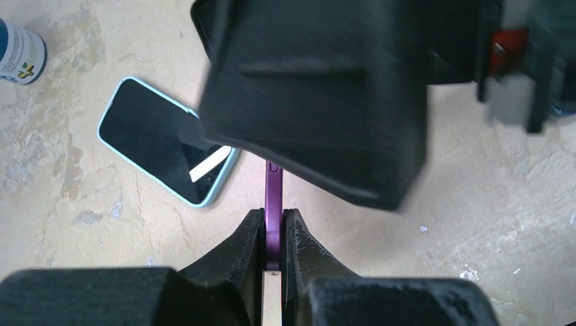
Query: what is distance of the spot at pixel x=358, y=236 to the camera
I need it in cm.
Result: 23.6 cm
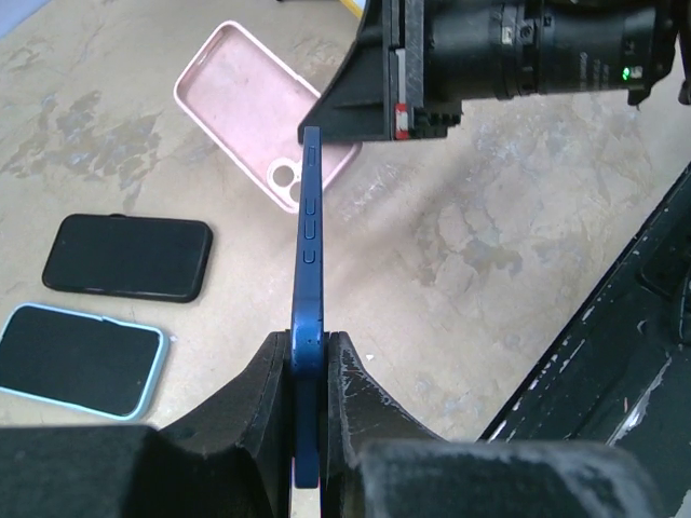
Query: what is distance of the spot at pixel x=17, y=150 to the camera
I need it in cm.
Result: 48.6 cm
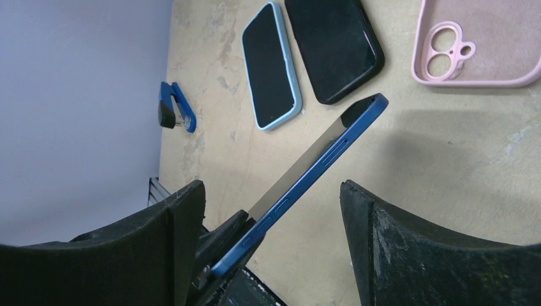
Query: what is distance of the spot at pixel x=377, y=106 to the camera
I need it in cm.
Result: 14.7 cm
